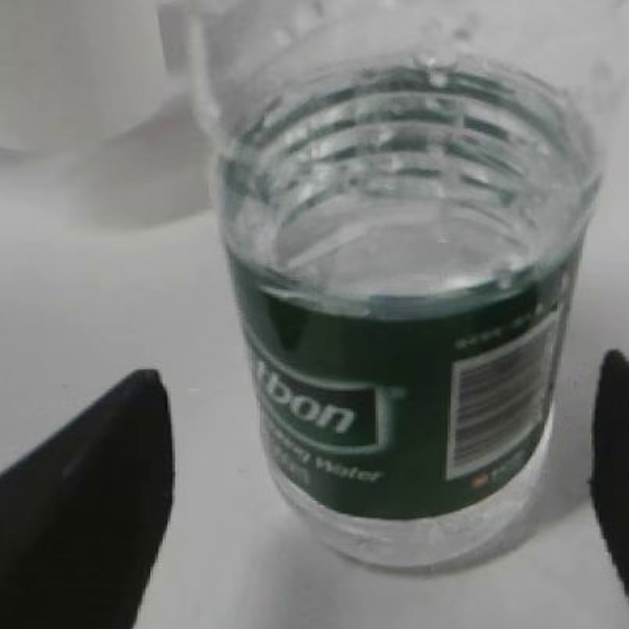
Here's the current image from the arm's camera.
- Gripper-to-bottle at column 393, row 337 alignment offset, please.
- right: 0.1 inches, then up: 0.7 inches
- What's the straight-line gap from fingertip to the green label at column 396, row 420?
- 0.1 inches
